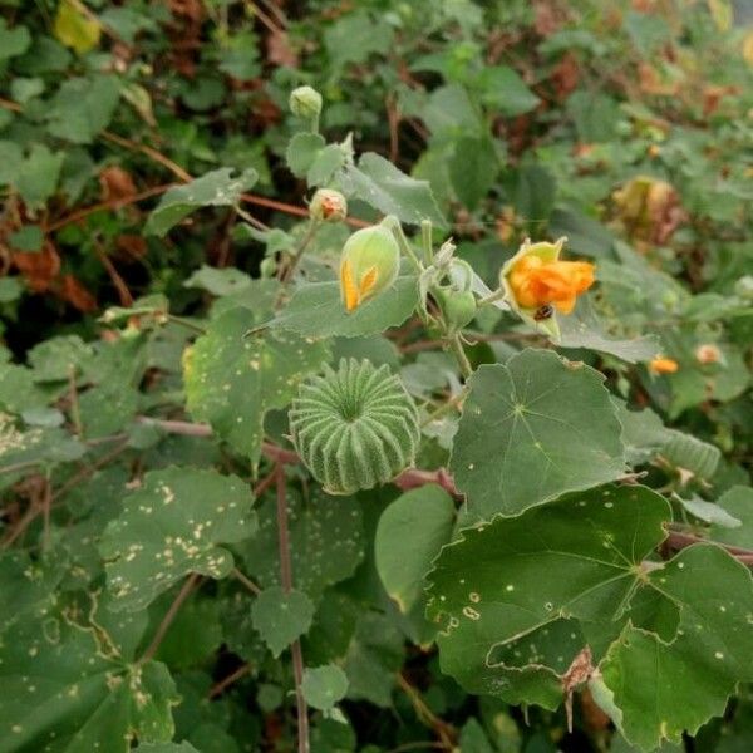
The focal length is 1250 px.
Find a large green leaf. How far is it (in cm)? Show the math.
Pixel: (535, 433)
Edges: (454, 478), (608, 392)
Size in the image = √((608 - 454)² + (478 - 392)²) = 176 px
Physical size ≈ 2.8 cm
Depth = focal length × physical size / size in the image = 1250 × 2.8 / 176 = 19.9 cm
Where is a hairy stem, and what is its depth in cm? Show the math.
Pixel: (286, 589)
Edges: (279, 463), (304, 752)
Size in the image = √((304 - 279)² + (752 - 463)²) = 290 px
Physical size ≈ 5.7 cm
Depth = focal length × physical size / size in the image = 1250 × 5.7 / 290 = 24.6 cm
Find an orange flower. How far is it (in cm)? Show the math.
Pixel: (549, 281)
Edges: (510, 283), (592, 281)
Size in the image = √((592 - 510)² + (283 - 281)²) = 82 px
Physical size ≈ 1.3 cm
Depth = focal length × physical size / size in the image = 1250 × 1.3 / 82 = 19.8 cm
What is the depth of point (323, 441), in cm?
20.0
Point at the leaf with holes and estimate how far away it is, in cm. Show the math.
Pixel: (540, 587)
Edges: (444, 670), (653, 492)
Size in the image = √((653 - 444)² + (670 - 492)²) = 275 px
Physical size ≈ 4.4 cm
Depth = focal length × physical size / size in the image = 1250 × 4.4 / 275 = 20.0 cm
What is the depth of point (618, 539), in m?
0.201
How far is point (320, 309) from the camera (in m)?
0.207
